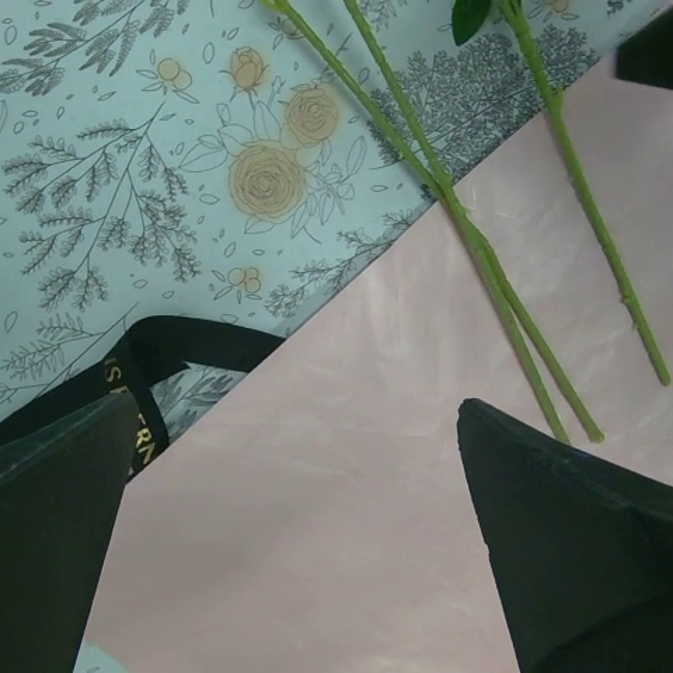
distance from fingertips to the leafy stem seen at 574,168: 23.5 cm
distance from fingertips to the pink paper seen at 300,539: 19.3 cm
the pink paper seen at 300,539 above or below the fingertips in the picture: below
